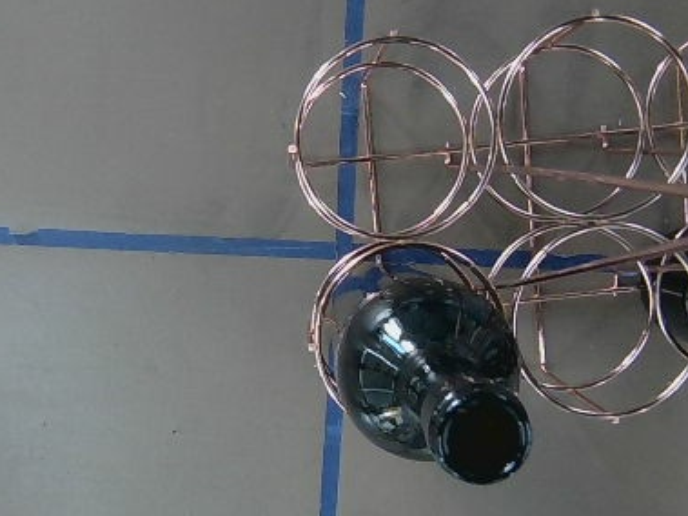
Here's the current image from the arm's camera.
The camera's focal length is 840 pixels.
1. Guess how far point (95, 4) is from the lens. Use centimetres. Number only.
46.6
2. How far into the scene is point (589, 349), counting from the camera? Use centimetres. Number only.
48.8
3. Determine the distance from point (95, 4) to point (269, 217). Use centimetres. Number only.
15.1
4. How far away does point (269, 217) sit from the point where this was shot? Use centimetres. Number only.
47.7
5. Depth to point (643, 108), please. Use centimetres. Number only.
46.6
6. Depth estimate for point (244, 436), please. Use centimetres. Number only.
48.3
7. how far away is point (173, 238) from the camera in this shot
Use centimetres. Number only.
47.5
8. Tell me the distance between the camera and point (175, 496). Use centimetres. Number only.
48.3
